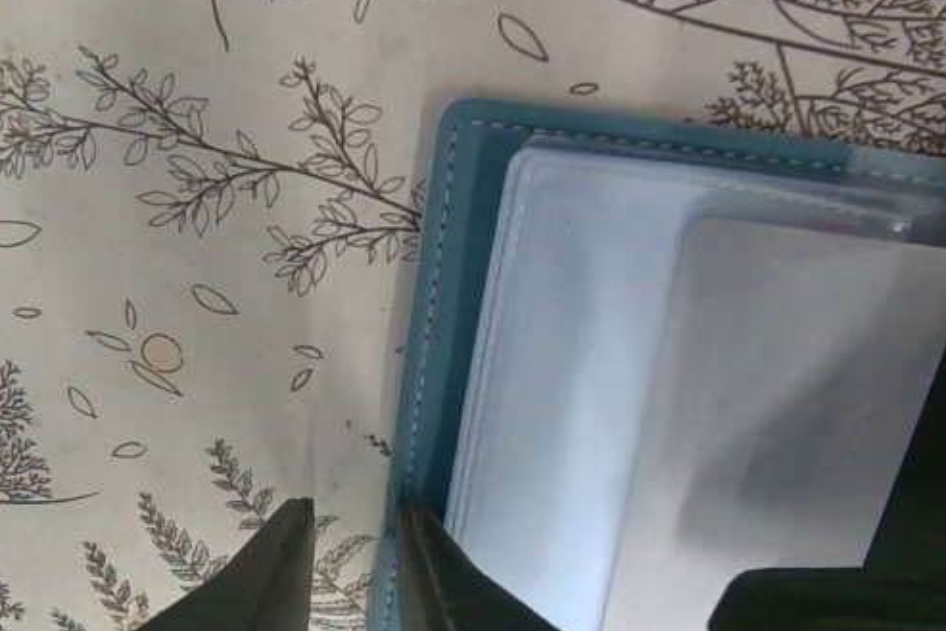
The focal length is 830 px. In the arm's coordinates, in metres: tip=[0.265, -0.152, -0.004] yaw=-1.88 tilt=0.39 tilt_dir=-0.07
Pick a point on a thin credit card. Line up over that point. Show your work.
Thin credit card: pixel (887, 374)
Going straight down, the gripper lands at: (359, 504)
Gap right in the image ≈ 0.079 m
Gap up in the image ≈ 0.035 m
Image right, in the arm's axes = (cos(yaw), sin(yaw)) = (cos(-1.88), sin(-1.88)) = (-0.304, -0.953)
Image up, in the arm's axes = (-sin(yaw), cos(yaw)) = (0.953, -0.304)
Move = gap right × image right + gap up × image up = 0.079 × (-0.304, -0.953) + 0.035 × (0.953, -0.304) = (0.009, -0.086) m
Goal = tip + move = (0.265, -0.152) + (0.009, -0.086) = (0.274, -0.238) m
Distance to move = √(0.009² + (-0.086)²) = 0.086 m
Lined up before the move (within 0.02 m)? 0.086 ≥ 0.02, so no
